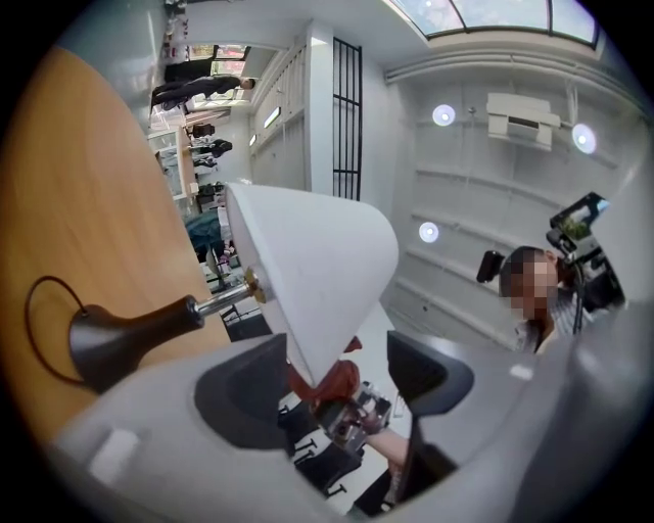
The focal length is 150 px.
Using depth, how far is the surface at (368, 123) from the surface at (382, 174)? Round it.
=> 1.2 m or so.
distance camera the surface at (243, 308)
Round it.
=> Approximately 2.3 m.
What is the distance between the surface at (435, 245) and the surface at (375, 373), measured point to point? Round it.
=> Best guess: 3.4 m.
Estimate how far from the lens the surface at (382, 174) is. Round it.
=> Roughly 3.4 m.
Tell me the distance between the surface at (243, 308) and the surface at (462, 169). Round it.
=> It comes to 5.4 m.
